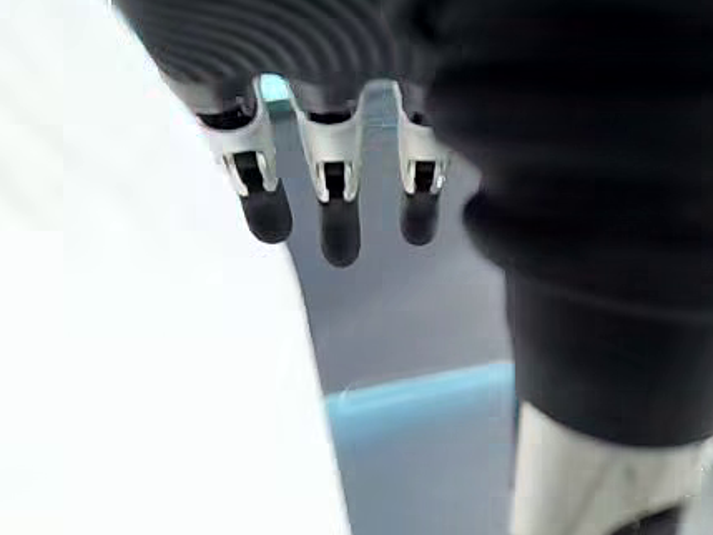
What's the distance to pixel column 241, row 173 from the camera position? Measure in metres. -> About 0.167 m.
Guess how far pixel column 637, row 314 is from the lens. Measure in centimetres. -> It's 5.5 cm away.
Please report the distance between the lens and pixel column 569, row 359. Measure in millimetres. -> Looks like 61 mm.
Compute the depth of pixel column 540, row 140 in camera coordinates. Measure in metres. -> Pixel column 540, row 140 sits about 0.055 m away.
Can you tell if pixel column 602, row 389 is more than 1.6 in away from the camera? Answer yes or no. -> Yes
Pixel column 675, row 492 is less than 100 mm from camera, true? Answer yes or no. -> Yes
